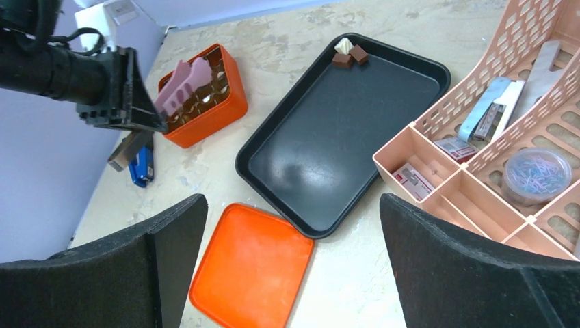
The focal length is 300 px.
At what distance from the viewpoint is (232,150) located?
60.1 centimetres

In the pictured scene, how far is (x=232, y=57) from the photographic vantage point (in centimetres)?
71.5

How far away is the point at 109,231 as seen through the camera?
0.665 metres

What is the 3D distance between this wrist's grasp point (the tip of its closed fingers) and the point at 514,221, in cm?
28.6

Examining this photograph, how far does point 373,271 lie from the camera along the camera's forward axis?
41.1 centimetres

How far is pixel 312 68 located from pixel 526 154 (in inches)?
14.56

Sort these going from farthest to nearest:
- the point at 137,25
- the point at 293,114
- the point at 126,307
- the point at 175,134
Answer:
the point at 137,25 > the point at 175,134 > the point at 293,114 > the point at 126,307

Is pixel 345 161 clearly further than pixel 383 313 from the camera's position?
Yes

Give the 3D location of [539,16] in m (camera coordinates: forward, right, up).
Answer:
(0.359, 0.299, 0.187)

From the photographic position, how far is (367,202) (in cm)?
45.0

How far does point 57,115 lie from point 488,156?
886 millimetres

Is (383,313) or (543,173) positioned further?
(383,313)

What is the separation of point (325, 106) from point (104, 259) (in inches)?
19.93

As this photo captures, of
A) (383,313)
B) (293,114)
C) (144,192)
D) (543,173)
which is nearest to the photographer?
(543,173)

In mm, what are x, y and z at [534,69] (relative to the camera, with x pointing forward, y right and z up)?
(409, 333, 139)

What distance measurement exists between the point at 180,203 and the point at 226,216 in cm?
43.0

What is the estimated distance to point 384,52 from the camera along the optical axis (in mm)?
523

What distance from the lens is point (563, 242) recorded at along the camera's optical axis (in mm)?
336

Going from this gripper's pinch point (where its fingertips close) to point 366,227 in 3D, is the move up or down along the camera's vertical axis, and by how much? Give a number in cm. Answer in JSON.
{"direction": "down", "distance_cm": 7.0}

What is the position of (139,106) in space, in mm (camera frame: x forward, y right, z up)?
(394, -209, 83)

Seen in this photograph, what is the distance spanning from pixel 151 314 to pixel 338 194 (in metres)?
0.397

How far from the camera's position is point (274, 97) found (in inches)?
23.99

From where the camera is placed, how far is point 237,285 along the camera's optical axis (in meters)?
0.484

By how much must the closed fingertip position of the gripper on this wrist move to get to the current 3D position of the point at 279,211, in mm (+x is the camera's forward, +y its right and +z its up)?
(330, -25, -53)

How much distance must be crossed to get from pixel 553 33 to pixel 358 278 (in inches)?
17.42

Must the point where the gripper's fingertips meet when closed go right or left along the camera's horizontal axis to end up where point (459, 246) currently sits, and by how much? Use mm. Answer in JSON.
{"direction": "right", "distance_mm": 46}
